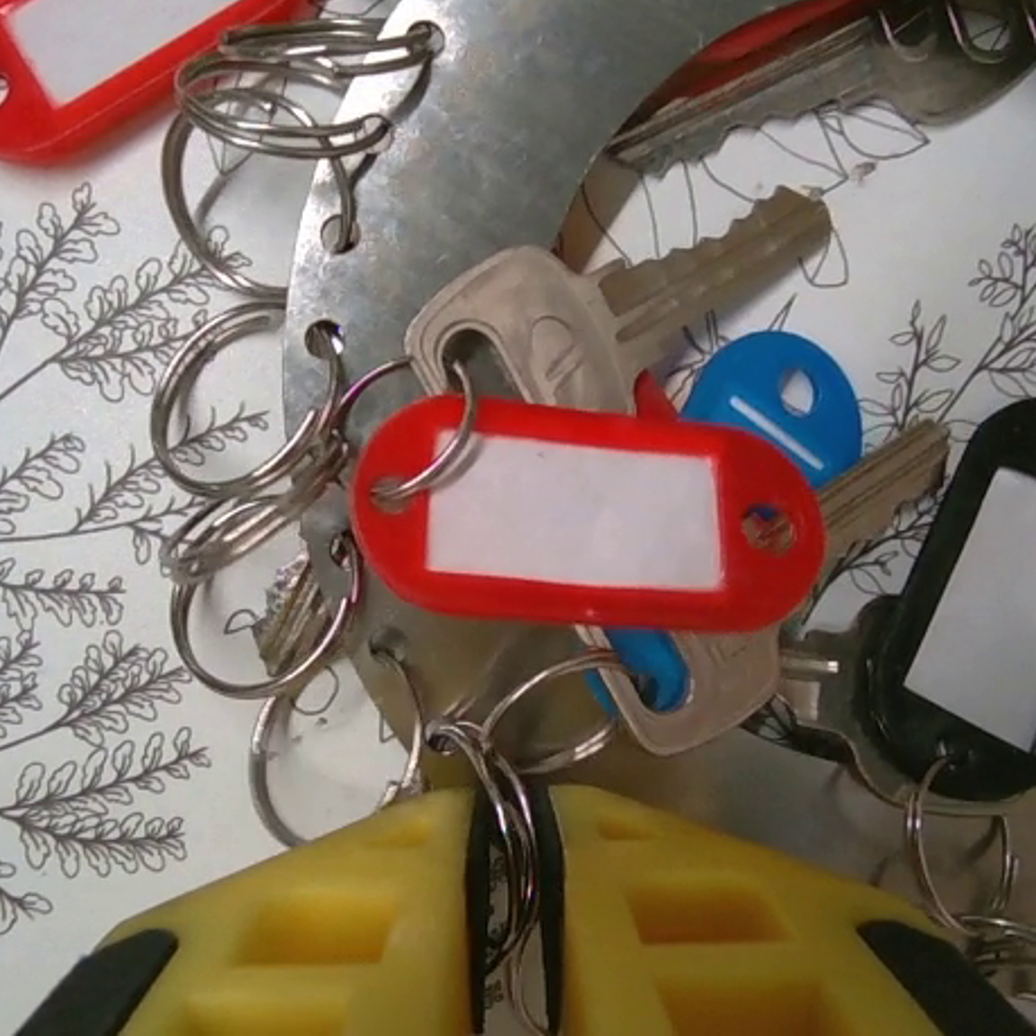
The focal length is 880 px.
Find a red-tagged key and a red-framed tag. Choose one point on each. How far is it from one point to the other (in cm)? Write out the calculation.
Red-tagged key: at (601, 518), depth ~ 8.9 cm
Red-framed tag: at (39, 116), depth ~ 10.0 cm
Gap across the image ~ 7.8 cm
Depth gap = 10.0 - 8.9 = 1.1 cm
Total distance = sqrt(gap across the image**2 + depth gap**2) = sqrt(7.8**2 + 1.1**2) = 7.9 cm
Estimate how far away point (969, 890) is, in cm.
10.4
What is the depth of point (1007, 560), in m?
0.101
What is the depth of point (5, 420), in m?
0.104
